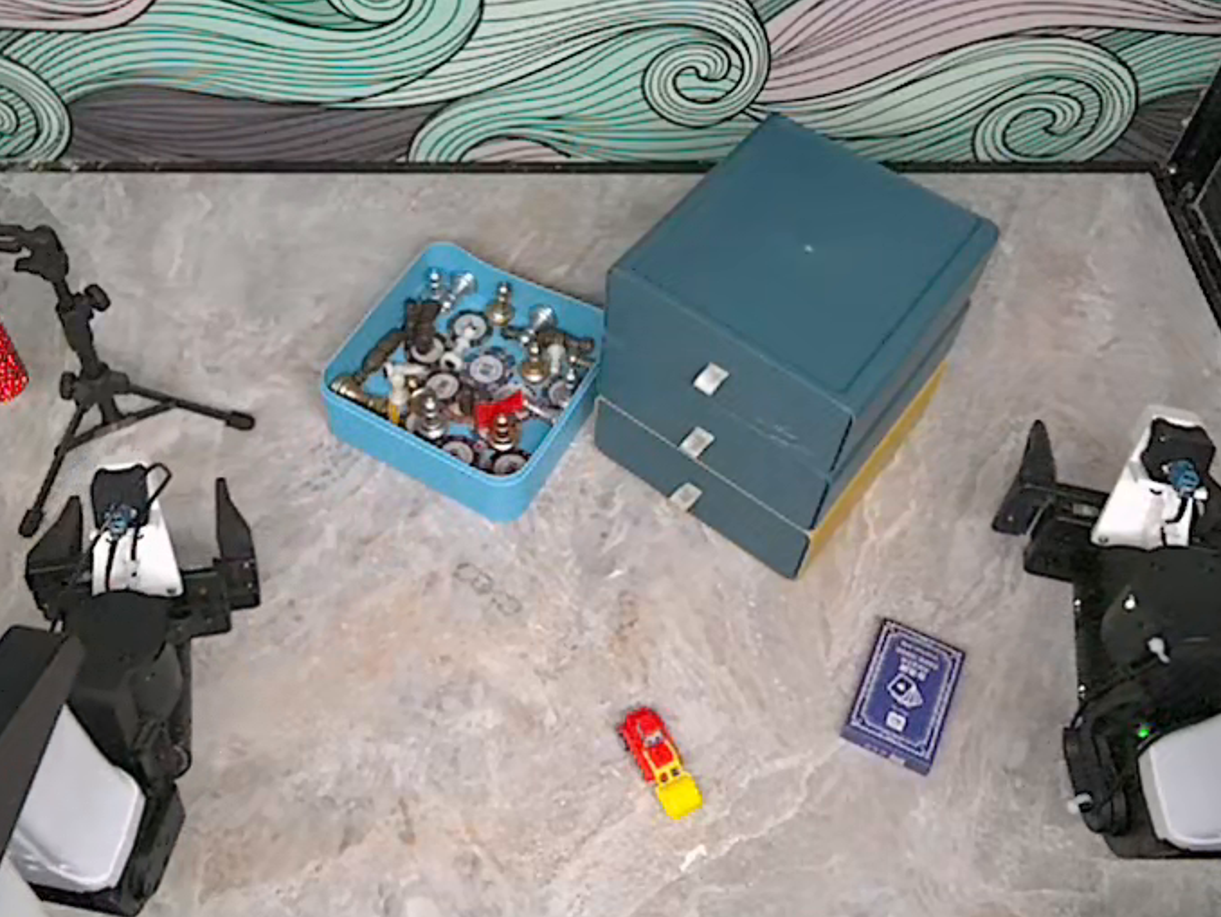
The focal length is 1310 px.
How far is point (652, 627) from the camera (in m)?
0.944
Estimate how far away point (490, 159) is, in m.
1.266
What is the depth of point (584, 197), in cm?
121.8
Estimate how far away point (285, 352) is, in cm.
110.4
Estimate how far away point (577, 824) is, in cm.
85.0
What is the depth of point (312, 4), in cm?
114.5
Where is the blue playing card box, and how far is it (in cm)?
(904, 689), 89.0 cm
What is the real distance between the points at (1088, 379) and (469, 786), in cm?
60.5
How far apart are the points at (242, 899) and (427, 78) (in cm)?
69.3
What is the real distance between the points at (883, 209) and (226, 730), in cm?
57.6
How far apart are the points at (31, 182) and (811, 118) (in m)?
0.733
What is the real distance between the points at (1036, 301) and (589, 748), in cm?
55.8
